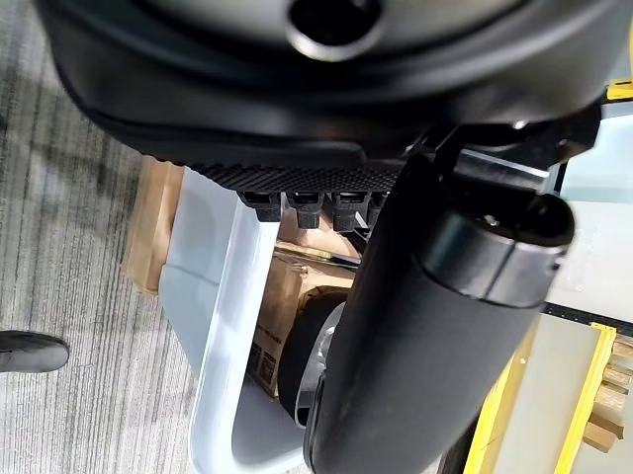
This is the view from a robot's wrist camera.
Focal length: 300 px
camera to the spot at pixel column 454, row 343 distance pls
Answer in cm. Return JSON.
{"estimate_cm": 7.3}

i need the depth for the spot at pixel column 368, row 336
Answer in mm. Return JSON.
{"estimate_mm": 84}

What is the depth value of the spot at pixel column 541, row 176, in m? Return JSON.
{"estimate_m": 0.065}

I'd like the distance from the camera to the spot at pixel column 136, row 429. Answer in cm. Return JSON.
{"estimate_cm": 67.0}

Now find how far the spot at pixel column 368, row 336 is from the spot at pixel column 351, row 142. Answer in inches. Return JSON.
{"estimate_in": 2.0}

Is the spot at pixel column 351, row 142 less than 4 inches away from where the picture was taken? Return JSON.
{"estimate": true}

